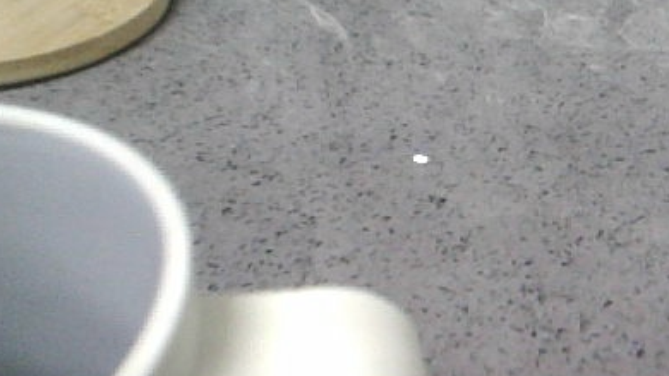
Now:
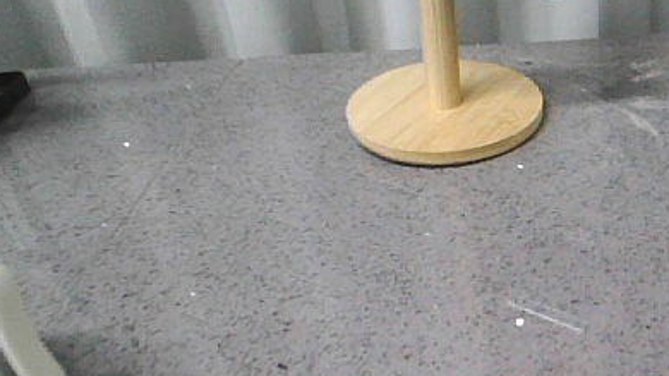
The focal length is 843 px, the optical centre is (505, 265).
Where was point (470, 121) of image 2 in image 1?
[28, 12]
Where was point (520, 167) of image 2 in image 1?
[106, 92]
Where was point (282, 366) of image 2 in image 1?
out of view
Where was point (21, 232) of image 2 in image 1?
out of view
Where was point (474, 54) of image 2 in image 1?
out of view
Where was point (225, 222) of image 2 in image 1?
out of view
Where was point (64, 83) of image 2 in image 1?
out of view
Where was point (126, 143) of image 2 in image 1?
out of view
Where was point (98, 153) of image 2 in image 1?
out of view
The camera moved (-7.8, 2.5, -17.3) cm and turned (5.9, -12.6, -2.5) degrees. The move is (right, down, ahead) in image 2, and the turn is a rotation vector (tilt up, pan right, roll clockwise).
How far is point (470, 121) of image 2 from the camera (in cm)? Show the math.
Same point in image 1: (28, 12)
Lens distortion: small
Corrected for the turn = (28, 12) rotated by (-5.9, 12.6, 2.5) degrees = (265, 108)
Shift in x = 265 − 470 = -205 px
Pixels from centre = 265 − 505 = -240 px
Depth = (focal length × move right − pixels from centre × move ahead) / shift = (843 × (-7.8) − (-240) × (-17.3)) / (-205) = (-6575.4 − 4152) / (-205) = -10727.4 / (-205) = 52.3 cm
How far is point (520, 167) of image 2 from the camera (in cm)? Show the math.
Same point in image 1: (106, 92)
Lens distortion: small
Corrected for the turn = (106, 92) rotated by (-5.9, 12.6, 2.5) degrees = (324, 178)
Shift in x = 324 − 520 = -196 px
Pixels from centre = 324 − 505 = -181 px
Depth = (focal length × move right − pixels from centre × move ahead) / shift = (843 × (-7.8) − (-181) × (-17.3)) / (-196) = (-6575.4 − 3131.3) / (-196) = -9706.7 / (-196) = 49.5 cm
